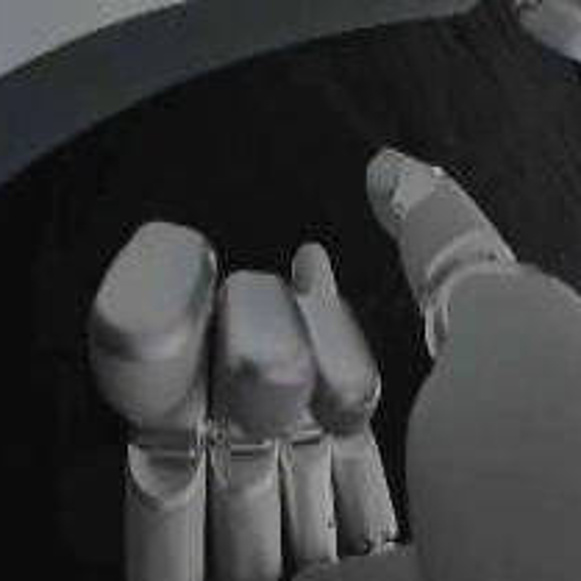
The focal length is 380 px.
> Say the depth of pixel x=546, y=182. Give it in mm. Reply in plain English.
The camera sees pixel x=546, y=182 at a depth of 1367 millimeters.
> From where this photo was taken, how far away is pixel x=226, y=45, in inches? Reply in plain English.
The depth of pixel x=226, y=45 is 13.3 inches.
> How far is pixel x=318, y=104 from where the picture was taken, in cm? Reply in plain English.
The distance from the camera to pixel x=318, y=104 is 81.0 centimeters.
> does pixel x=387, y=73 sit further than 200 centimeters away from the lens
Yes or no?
no
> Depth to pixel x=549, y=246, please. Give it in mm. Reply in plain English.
Along the camera's viewing axis, pixel x=549, y=246 is 1300 millimeters out.
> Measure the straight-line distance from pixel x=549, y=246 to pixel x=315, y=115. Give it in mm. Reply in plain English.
The 3D distance between pixel x=549, y=246 and pixel x=315, y=115 comes to 1134 millimeters.
